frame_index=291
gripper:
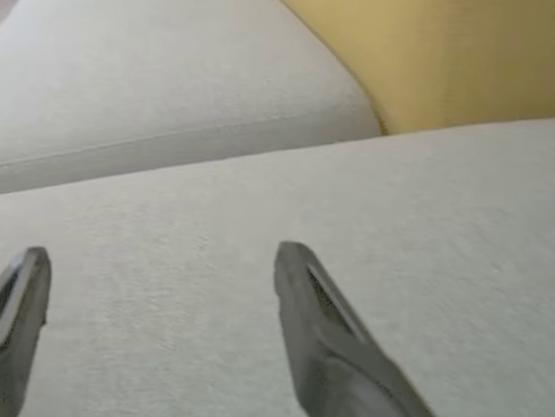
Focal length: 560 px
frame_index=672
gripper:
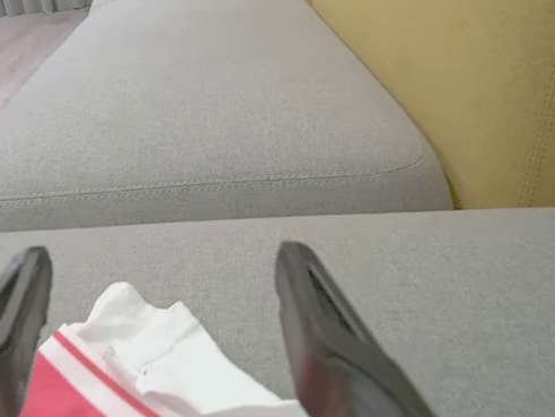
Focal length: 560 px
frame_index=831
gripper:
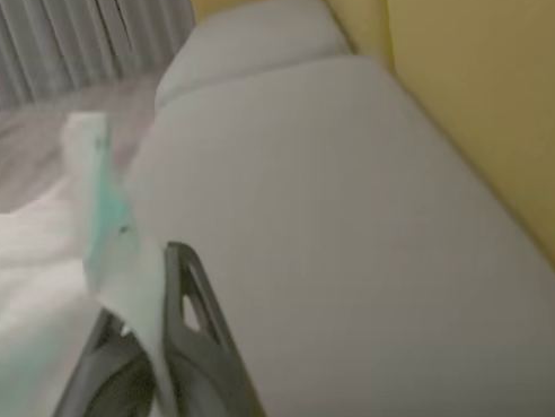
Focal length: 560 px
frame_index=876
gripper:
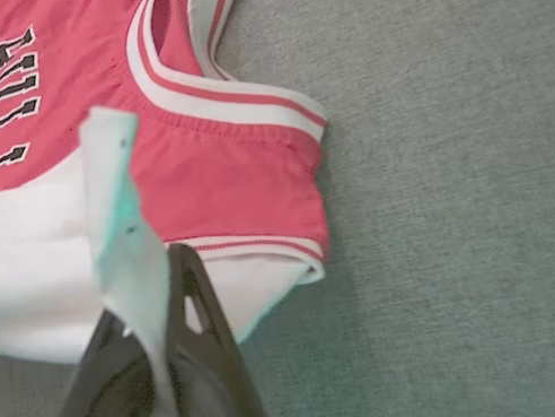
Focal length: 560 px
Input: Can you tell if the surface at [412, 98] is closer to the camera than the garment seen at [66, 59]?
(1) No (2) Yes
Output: 2
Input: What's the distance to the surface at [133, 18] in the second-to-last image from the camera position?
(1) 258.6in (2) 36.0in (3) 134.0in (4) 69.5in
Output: 3
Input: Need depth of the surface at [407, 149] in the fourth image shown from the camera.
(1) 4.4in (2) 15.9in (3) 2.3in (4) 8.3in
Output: 4
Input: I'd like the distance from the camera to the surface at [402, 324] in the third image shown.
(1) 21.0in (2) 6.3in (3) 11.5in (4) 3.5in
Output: 1
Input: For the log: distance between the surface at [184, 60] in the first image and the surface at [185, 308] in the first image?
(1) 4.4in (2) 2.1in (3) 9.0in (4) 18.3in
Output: 4
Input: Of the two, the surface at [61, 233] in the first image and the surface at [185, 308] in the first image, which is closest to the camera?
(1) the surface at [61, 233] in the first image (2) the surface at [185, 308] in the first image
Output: 2
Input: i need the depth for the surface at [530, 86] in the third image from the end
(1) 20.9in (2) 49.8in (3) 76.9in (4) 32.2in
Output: 1
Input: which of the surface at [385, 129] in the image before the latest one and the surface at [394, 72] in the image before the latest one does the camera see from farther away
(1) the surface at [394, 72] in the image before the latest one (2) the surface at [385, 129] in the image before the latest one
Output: 1
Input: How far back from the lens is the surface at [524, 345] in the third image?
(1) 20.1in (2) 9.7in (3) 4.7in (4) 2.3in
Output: 1
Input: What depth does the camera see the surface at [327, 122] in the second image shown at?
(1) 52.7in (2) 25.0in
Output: 2
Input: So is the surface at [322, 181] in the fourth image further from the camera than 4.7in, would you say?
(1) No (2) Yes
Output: 2
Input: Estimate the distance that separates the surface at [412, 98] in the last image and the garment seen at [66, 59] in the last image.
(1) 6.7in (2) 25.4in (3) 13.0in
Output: 1
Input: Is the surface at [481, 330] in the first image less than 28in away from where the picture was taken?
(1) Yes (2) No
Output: 1
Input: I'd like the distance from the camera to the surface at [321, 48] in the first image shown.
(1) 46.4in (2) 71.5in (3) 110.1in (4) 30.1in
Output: 4
